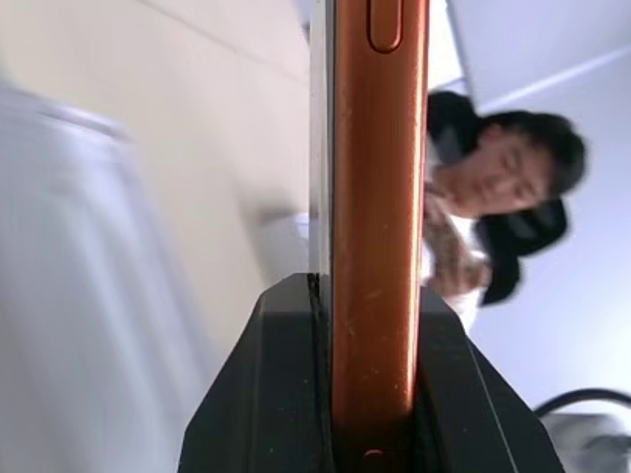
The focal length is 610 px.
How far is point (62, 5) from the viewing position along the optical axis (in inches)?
9.42

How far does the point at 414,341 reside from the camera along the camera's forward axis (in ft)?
0.213

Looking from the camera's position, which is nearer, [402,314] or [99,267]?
[402,314]

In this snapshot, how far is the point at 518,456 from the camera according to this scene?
0.061m

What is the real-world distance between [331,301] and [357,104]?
0.067ft

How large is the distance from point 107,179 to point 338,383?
183mm

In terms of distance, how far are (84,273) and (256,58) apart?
0.347 metres

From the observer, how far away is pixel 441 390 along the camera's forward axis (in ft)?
0.217

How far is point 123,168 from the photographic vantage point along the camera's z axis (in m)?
0.237

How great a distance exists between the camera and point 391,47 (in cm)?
6.2

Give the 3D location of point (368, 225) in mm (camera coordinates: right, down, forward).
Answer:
(5, -1, 62)

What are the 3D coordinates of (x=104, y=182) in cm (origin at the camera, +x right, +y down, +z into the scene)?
(-7.8, -2.0, 22.3)

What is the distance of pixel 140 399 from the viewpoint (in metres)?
0.199

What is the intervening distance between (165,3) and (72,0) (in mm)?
106

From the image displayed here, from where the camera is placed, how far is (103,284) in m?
0.202

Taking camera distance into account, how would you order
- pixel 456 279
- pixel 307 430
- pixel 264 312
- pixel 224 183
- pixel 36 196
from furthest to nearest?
1. pixel 456 279
2. pixel 224 183
3. pixel 36 196
4. pixel 264 312
5. pixel 307 430

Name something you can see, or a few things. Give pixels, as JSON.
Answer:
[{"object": "person", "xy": [493, 197]}]

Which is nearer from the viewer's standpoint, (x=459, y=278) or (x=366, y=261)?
(x=366, y=261)
